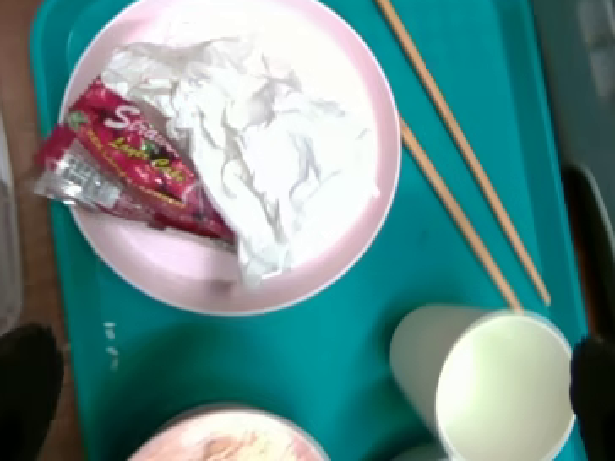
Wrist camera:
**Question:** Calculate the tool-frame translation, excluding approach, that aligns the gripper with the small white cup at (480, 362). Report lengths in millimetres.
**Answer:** The alignment correction needed for the small white cup at (480, 362) in gripper coordinates is 78 mm right and 132 mm down.

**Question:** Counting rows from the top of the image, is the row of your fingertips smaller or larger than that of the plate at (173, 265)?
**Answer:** The row number is larger for the fingertips.

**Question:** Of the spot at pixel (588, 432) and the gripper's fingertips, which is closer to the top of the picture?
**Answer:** The gripper's fingertips are nearer the top of the picture than the spot at pixel (588, 432).

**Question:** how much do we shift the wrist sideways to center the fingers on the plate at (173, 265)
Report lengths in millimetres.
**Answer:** 80 mm left, roughly.

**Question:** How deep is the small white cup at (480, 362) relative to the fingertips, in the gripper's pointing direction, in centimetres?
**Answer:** The small white cup at (480, 362) is 12.3 cm ahead.

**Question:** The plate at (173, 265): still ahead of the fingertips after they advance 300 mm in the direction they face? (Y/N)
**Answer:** N.

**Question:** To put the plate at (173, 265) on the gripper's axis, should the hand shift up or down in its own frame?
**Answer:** In the end effector's frame, the vertical direction toward the plate at (173, 265) is down.

